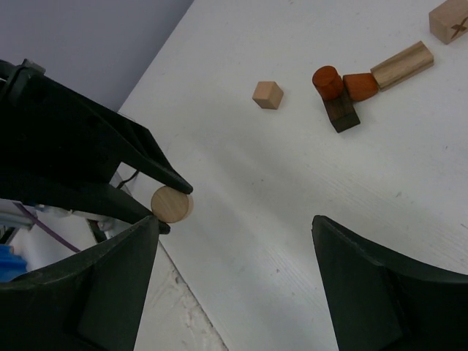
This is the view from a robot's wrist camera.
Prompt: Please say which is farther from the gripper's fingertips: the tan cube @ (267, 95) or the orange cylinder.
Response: the tan cube

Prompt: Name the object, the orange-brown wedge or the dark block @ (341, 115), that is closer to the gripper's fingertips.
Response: the dark block

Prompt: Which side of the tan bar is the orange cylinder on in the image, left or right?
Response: left

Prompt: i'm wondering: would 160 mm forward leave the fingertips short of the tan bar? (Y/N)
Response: Y

